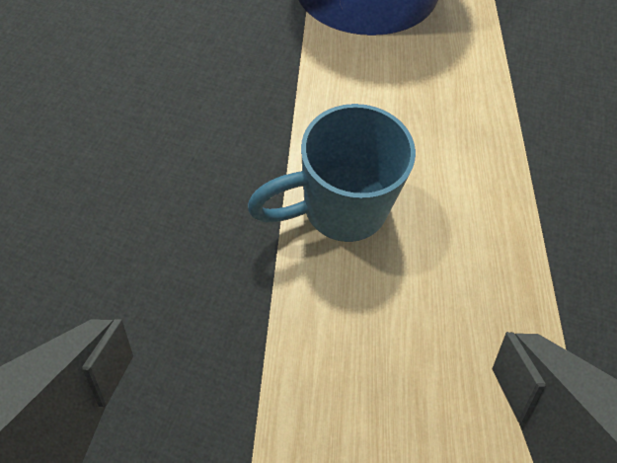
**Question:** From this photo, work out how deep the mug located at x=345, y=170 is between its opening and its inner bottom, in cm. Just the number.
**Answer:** 6.8

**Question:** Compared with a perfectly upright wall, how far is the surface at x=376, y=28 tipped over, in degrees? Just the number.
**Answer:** 4

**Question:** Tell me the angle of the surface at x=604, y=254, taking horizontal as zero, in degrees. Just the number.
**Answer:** 0

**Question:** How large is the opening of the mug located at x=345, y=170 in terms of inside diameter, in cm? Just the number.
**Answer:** 6.6

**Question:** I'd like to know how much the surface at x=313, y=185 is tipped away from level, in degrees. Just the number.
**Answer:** 89

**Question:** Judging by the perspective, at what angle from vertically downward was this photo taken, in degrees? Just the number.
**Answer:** 24

